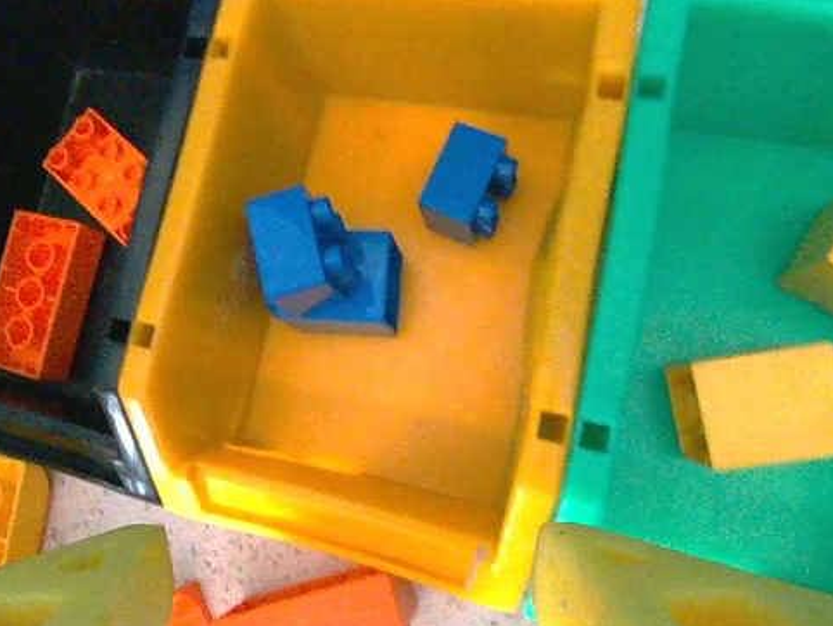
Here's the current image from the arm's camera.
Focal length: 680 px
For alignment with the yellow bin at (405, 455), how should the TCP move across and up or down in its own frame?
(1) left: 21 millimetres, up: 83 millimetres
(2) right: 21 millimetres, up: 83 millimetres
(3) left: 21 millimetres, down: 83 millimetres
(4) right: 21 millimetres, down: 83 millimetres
4
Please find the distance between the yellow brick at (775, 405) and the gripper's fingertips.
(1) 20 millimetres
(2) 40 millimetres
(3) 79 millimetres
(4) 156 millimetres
4
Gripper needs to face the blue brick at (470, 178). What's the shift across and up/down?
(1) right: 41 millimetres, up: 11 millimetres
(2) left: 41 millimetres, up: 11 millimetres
1
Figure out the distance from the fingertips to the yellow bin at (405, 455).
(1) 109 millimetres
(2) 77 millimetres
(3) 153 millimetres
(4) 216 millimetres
3
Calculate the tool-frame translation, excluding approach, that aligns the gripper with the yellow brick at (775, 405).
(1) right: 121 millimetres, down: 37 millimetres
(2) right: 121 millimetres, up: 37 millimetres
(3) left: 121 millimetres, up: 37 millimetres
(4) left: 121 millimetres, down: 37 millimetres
1
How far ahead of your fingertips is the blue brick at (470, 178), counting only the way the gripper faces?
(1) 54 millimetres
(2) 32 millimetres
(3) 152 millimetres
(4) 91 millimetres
3
